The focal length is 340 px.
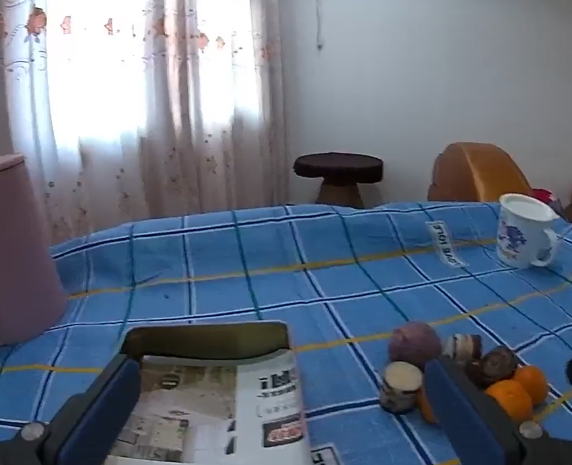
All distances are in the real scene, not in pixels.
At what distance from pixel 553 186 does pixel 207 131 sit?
2.56m

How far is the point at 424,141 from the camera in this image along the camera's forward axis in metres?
2.36

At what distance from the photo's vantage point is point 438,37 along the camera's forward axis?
2039mm

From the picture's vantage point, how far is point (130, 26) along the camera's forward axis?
1.09 m

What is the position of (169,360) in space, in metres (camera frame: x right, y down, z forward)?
(-0.109, 0.119, 0.290)

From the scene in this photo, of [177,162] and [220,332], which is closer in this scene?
[220,332]

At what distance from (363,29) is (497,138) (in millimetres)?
1286

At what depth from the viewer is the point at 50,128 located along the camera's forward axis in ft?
2.76

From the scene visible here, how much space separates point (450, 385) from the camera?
85 millimetres

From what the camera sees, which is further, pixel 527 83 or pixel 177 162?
pixel 527 83

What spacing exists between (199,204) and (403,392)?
1579mm

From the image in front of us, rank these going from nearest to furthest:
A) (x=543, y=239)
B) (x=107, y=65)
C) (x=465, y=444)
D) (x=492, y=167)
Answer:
(x=465, y=444), (x=543, y=239), (x=107, y=65), (x=492, y=167)

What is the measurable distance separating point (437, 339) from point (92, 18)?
53.39 inches

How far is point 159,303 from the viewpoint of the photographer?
39.2 centimetres

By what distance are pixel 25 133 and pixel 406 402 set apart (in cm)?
111.7

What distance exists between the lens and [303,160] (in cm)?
221.2

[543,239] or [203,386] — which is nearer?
[203,386]

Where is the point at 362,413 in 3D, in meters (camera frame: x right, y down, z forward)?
(0.062, 0.142, 0.237)

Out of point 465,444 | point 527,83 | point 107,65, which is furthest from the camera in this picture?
point 527,83

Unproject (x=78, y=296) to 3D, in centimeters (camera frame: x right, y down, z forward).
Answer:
(-28.7, 8.3, 40.3)

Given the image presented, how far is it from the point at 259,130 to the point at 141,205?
1145 millimetres

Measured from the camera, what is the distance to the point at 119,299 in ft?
1.29

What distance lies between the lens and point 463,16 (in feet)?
6.25
